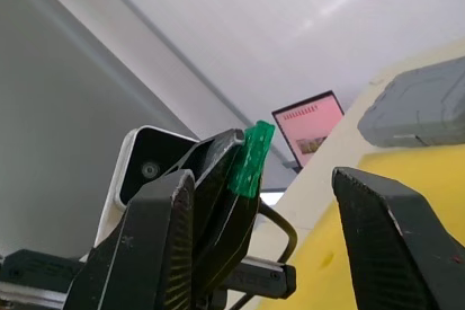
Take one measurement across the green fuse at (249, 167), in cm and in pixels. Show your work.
Physical size ~ 2.0 cm
Opposite edges: (241, 195), (263, 121)
Size in pixels = sqrt((263 - 241)**2 + (195 - 121)**2) = 77 px
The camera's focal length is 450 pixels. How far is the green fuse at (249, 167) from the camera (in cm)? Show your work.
Depth = focal length * physical size / size in pixels = 450 * 2.0 / 77 = 11.7 cm
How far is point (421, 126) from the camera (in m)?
0.53
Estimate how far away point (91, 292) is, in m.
0.06
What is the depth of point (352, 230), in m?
0.10
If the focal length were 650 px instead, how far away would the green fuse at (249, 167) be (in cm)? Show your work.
Depth = focal length * physical size / size in pixels = 650 * 2.0 / 77 = 16.9 cm
